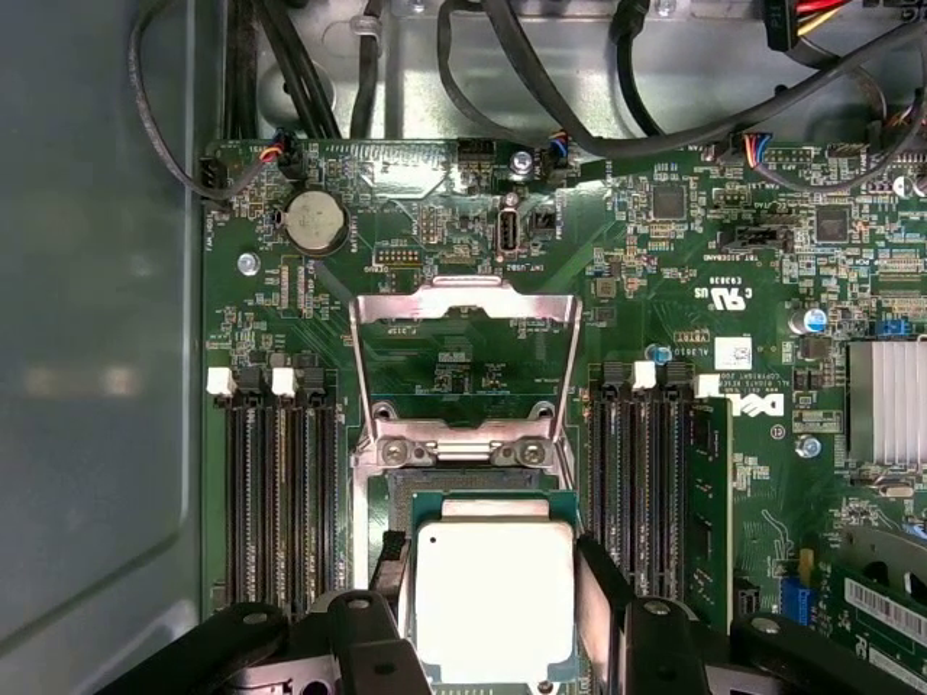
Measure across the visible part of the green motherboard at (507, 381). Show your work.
Physical size ≈ 22.0 cm
Endpoints: (208, 372), (849, 392)
Apparent size = √((849 - 208)² + (392 - 372)²) = 641 px
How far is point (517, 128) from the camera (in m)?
0.216
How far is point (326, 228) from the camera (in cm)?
19.5
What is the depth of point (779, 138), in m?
0.216
